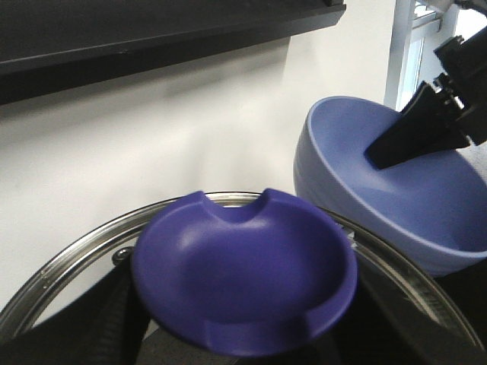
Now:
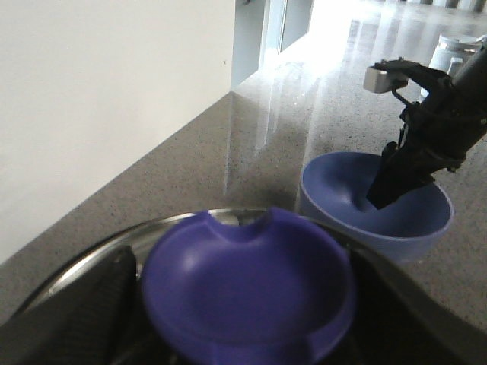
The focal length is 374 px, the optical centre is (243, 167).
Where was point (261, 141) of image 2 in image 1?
hidden
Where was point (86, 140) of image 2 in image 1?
[287, 179]
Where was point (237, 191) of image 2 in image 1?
hidden
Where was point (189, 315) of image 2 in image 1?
on the gripper
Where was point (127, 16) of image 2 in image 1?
[318, 95]
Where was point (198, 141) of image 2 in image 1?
hidden
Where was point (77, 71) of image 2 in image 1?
[289, 134]
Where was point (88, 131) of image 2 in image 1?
[289, 173]
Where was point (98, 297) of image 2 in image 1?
on the gripper
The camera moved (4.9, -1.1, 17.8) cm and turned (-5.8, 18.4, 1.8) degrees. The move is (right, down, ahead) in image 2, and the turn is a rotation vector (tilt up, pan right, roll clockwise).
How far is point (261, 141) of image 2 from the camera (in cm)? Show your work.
In image 1: hidden, so can't triangulate
Depth by eye ≈ 59.1 cm
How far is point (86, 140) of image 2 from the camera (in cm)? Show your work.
In image 1: (287, 179)
Lens distortion: small
With the camera's turn undone = (287, 179) rotated by (5.8, -18.4, -1.8) degrees = (165, 141)
Disparity in x = 165 - 86 = 79 px
Pixels from centre = 165 - 243 = -78 px
Depth = (focal length · move right - pixels from centre · move ahead) / disparity = (374 · 4.9 - (-78) · 17.8) / 79 = (1832.6 - (-1388.4)) / 79 = 3221 / 79 = 40.8 cm
